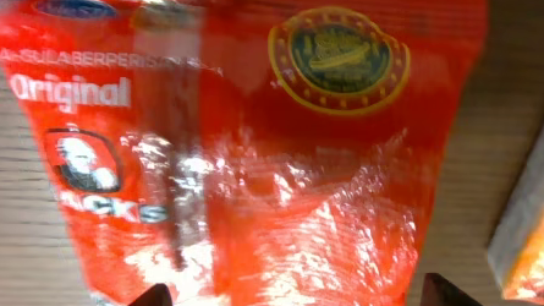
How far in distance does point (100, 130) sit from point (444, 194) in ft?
0.373

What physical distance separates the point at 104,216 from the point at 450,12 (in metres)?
0.110

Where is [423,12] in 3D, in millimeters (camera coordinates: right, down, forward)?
(39, -36, 102)

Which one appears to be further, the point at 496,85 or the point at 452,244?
the point at 452,244

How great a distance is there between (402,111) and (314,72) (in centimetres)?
2.8

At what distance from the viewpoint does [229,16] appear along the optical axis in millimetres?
94

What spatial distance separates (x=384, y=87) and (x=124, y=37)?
63 millimetres

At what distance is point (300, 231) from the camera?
11.0 centimetres

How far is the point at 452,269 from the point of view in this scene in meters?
0.157

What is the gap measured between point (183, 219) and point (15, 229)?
0.070 meters

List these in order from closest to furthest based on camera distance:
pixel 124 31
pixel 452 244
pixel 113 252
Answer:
pixel 124 31
pixel 113 252
pixel 452 244

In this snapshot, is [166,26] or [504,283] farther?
[504,283]

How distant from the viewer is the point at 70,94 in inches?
3.80

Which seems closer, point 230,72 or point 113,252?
point 230,72

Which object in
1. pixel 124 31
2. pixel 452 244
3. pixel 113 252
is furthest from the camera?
pixel 452 244

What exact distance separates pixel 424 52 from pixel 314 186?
4.6cm

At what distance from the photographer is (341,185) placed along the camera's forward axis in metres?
0.106

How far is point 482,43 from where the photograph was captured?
115 millimetres

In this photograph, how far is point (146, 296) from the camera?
3.36 inches

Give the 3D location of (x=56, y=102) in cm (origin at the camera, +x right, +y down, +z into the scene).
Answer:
(-5.1, -1.2, 9.7)

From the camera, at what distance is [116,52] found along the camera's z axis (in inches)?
3.67

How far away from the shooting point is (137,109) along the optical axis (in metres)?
0.098

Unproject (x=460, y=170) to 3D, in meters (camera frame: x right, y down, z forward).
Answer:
(0.066, 0.006, 0.136)
